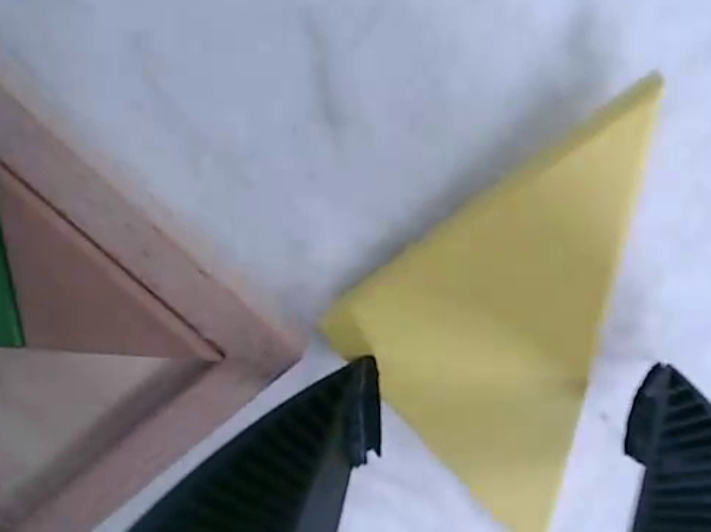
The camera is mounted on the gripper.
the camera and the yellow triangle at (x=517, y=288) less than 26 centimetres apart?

Yep.

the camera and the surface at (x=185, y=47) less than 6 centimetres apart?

Nope.

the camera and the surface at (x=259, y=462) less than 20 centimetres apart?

Yep.

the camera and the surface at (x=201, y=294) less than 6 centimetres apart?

Nope.

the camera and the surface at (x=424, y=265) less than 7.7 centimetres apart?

Nope.

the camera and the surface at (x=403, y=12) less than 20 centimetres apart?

Yep.

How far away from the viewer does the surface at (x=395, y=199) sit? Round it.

Seen from the camera, the surface at (x=395, y=199) lies at a depth of 12 centimetres.

